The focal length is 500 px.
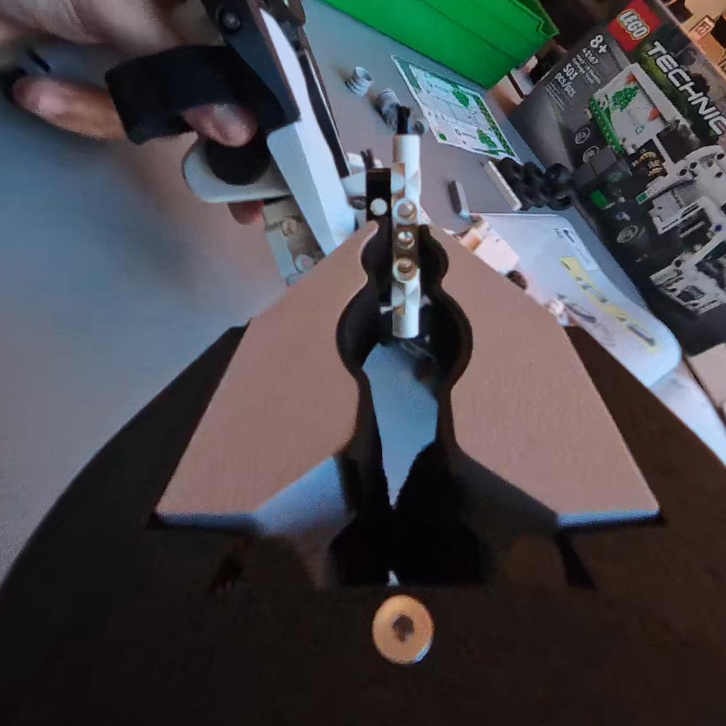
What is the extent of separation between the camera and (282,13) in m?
0.19

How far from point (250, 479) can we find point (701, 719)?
5.4 centimetres

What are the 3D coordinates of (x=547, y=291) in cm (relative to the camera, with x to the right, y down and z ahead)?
(15.7, -6.3, 40.6)

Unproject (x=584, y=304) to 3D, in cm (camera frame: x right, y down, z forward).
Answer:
(19.8, -5.5, 42.5)

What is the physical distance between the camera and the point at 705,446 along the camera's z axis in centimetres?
7.1

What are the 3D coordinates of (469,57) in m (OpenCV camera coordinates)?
(0.123, -0.352, 0.517)

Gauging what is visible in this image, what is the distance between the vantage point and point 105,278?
0.21m

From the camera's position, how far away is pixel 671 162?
0.47m

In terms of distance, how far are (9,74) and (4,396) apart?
0.489 feet

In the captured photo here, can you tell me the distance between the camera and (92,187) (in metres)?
0.23

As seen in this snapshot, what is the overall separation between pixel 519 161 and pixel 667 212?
0.549ft

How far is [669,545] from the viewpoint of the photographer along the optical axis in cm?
6.2

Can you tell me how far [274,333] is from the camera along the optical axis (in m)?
0.10

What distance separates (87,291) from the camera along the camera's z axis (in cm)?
20.5

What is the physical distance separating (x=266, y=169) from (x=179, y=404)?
135 millimetres

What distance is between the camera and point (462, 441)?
7.5 cm
